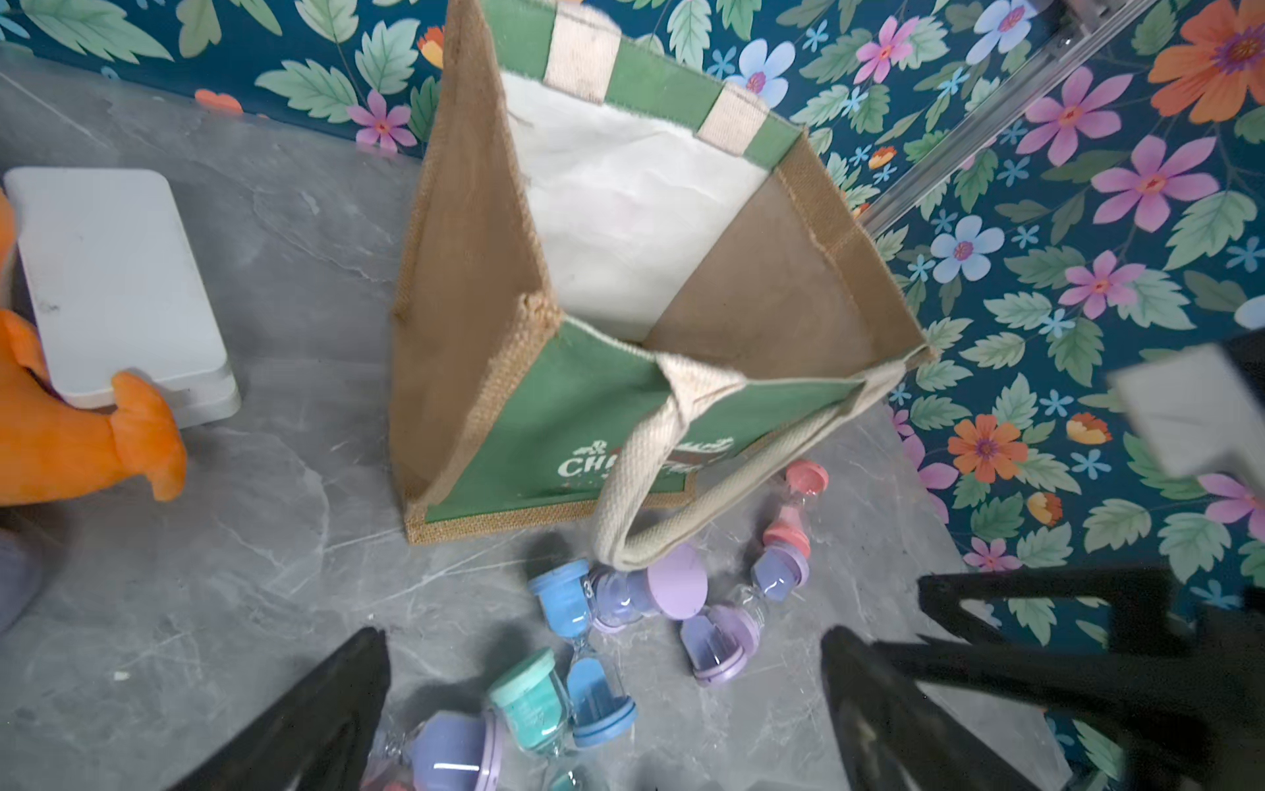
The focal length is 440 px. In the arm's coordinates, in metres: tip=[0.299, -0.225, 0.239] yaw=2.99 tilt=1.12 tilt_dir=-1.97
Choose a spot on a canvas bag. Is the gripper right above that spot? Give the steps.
Canvas bag: pixel (551, 421)
Spot straight below the gripper: (435, 692)
Gap right in the picture ≈ 0.001 m
Gap up in the picture ≈ 0.085 m
Picture right, in the arm's axes = (cos(yaw), sin(yaw)) = (cos(2.99), sin(2.99)) = (-0.989, 0.151)
Picture up, in the arm's axes = (-sin(yaw), cos(yaw)) = (-0.151, -0.989)
Move = gap right * picture right + gap up * picture up = 0.001 * (-0.989, 0.151) + 0.085 * (-0.151, -0.989) = (-0.014, -0.084) m
Target = tip + move = (0.299, -0.225) + (-0.014, -0.084) = (0.285, -0.309) m
Length of the move = sqrt((-0.014)^2 + (-0.084)^2) = 0.085 m
Lined up (within 0.02 m)? 0.085 >= 0.02, so no
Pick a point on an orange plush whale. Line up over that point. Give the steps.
Orange plush whale: pixel (112, 454)
Spot straight below the gripper: (435, 692)
Gap right in the picture ≈ -0.178 m
Gap up in the picture ≈ 0.088 m
Picture right, in the arm's axes = (cos(yaw), sin(yaw)) = (cos(2.99), sin(2.99)) = (-0.989, 0.151)
Picture up, in the arm's axes = (-sin(yaw), cos(yaw)) = (-0.151, -0.989)
Move = gap right * picture right + gap up * picture up = -0.178 * (-0.989, 0.151) + 0.088 * (-0.151, -0.989) = (0.163, -0.114) m
Target = tip + move = (0.299, -0.225) + (0.163, -0.114) = (0.462, -0.339) m
Length of the move = sqrt(0.163^2 + (-0.114)^2) = 0.199 m
Lined up to begin with (within 0.02 m)? 0.199 >= 0.02, so no
